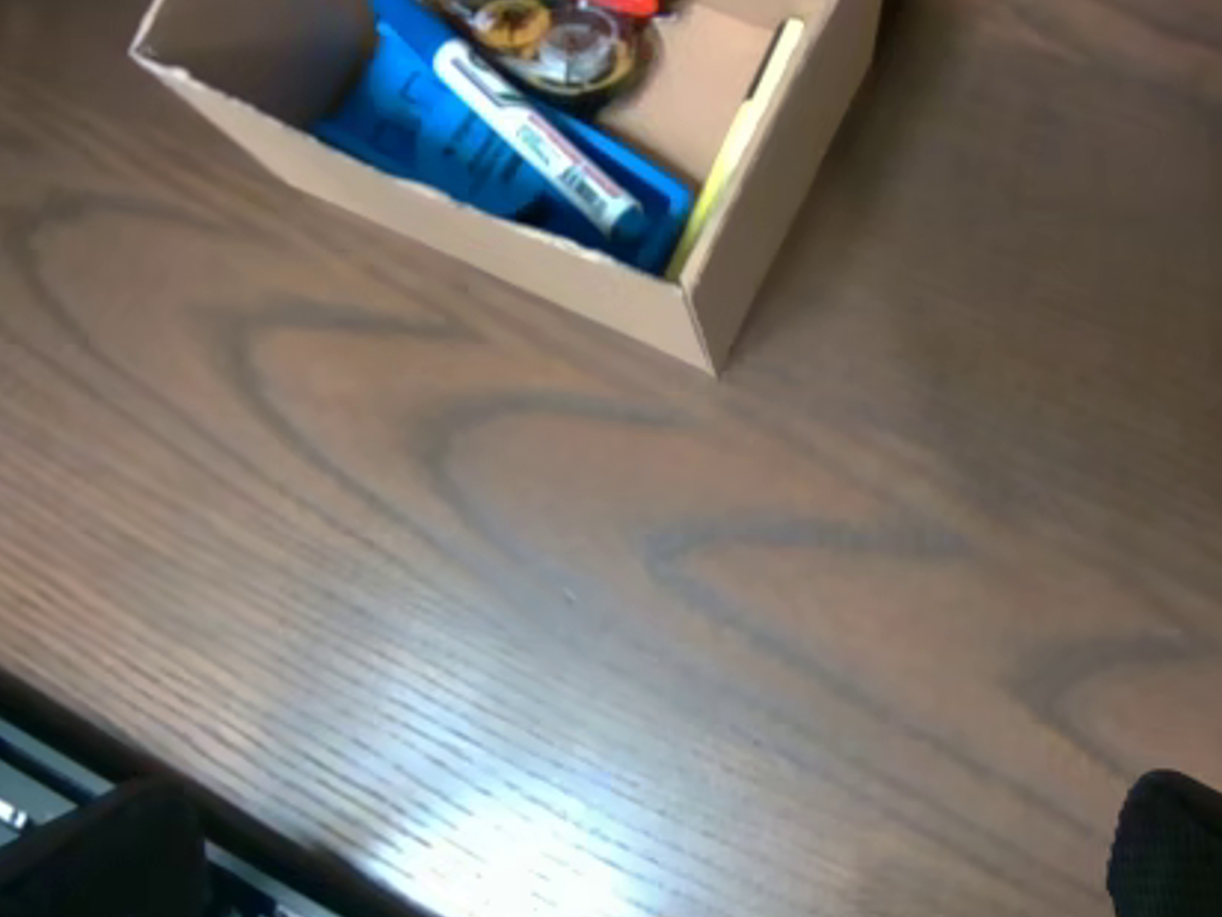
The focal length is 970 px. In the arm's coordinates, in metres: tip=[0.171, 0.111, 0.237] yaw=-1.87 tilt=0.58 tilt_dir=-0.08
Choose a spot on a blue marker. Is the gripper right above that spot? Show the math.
Blue marker: pixel (476, 84)
Going straight down, the gripper lands at: (752, 688)
Gap right in the image ≈ -0.091 m
Gap up in the image ≈ 0.206 m
Image right, in the arm's axes = (cos(yaw), sin(yaw)) = (cos(-1.87), sin(-1.87)) = (-0.295, -0.956)
Image up, in the arm's axes = (-sin(yaw), cos(yaw)) = (0.956, -0.295)
Move = gap right * image right + gap up * image up = -0.091 * (-0.295, -0.956) + 0.206 * (0.956, -0.295) = (0.224, 0.026) m
Target = tip + move = (0.171, 0.111) + (0.224, 0.026) = (0.395, 0.137) m
Distance to move = sqrt(0.224^2 + 0.026^2) = 0.226 m
Lined up (within 0.02 m)? 0.226 >= 0.02, so no
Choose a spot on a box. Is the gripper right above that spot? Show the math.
Box: pixel (253, 40)
Going straight down, the gripper lands at: (752, 688)
Gap right in the image ≈ -0.167 m
Gap up in the image ≈ 0.223 m
Image right, in the arm's axes = (cos(yaw), sin(yaw)) = (cos(-1.87), sin(-1.87)) = (-0.295, -0.956)
Image up, in the arm's axes = (-sin(yaw), cos(yaw)) = (0.956, -0.295)
Move = gap right * image right + gap up * image up = -0.167 * (-0.295, -0.956) + 0.223 * (0.956, -0.295) = (0.262, 0.094) m
Target = tip + move = (0.171, 0.111) + (0.262, 0.094) = (0.433, 0.205) m
Distance to move = sqrt(0.262^2 + 0.094^2) = 0.278 m
Lined up (within 0.02 m)? 0.278 >= 0.02, so no
